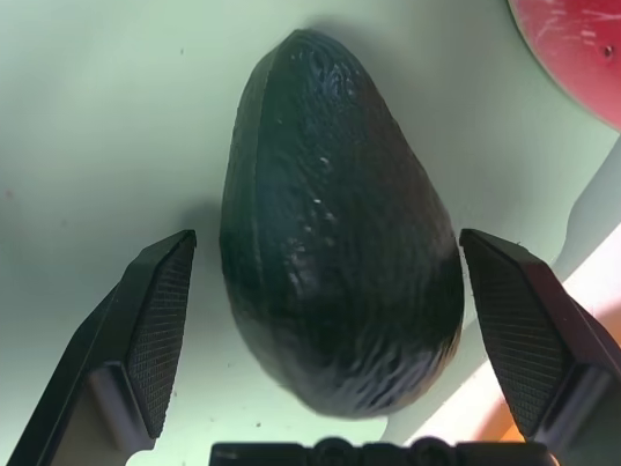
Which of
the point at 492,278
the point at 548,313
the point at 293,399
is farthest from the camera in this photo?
the point at 293,399

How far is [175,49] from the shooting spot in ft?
0.388

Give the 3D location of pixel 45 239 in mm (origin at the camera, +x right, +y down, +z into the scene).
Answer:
(-74, 2, 124)

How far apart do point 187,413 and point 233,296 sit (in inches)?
2.51

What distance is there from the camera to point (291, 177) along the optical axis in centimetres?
10.1

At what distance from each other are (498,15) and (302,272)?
10.9cm

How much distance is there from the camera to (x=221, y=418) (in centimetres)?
15.9

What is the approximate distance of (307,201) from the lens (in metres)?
0.100

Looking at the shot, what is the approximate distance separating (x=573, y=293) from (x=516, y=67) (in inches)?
3.99

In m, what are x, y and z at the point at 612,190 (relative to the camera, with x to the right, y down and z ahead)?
(0.121, -0.017, 0.185)

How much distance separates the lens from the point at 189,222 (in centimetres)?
13.5

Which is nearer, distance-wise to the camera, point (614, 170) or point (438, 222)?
point (438, 222)

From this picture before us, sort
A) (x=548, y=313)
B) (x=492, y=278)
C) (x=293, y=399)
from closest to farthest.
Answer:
(x=548, y=313), (x=492, y=278), (x=293, y=399)

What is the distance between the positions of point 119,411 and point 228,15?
9.9cm

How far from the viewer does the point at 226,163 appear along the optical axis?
13.2 centimetres

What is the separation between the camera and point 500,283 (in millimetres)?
108

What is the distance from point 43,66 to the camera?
110mm

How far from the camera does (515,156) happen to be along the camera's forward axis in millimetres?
164

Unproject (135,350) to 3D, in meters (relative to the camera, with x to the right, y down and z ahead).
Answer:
(-0.031, 0.021, 0.081)

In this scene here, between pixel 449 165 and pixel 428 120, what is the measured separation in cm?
1.8

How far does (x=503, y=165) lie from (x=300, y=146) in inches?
3.74

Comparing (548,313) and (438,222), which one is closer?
(548,313)

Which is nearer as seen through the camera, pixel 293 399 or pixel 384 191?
pixel 384 191
